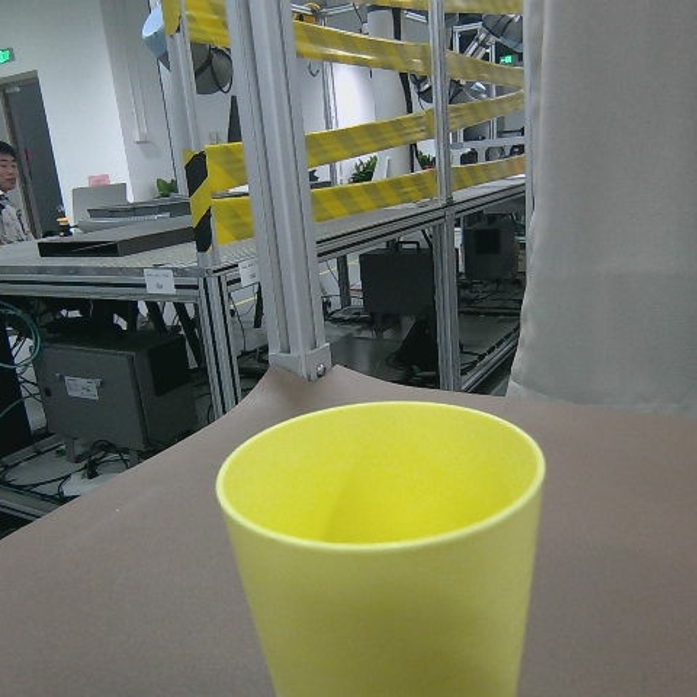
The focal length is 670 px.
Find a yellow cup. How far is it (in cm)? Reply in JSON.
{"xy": [381, 519], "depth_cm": 20.9}
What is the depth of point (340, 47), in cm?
169.9
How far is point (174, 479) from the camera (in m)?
0.370
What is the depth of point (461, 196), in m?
2.408
